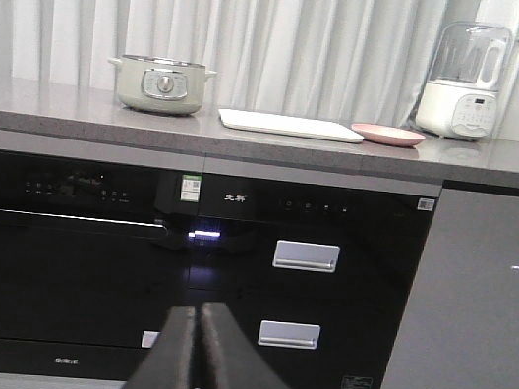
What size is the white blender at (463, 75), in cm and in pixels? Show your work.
Actual size ≈ 35.9 cm
Opposite edges: (451, 137), (475, 22)
Apparent size = √((475 - 451)² + (137 - 22)²) = 117 px
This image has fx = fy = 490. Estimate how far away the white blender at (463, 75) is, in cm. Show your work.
Depth = focal length · actual size / apparent size = 490 · 35.9 / 117 = 150.4 cm
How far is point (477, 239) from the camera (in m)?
1.234
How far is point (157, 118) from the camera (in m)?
1.231
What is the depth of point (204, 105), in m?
1.626
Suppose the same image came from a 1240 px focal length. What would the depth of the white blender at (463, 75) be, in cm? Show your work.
Depth = focal length · actual size / apparent size = 1240 · 35.9 / 117 = 380.5 cm
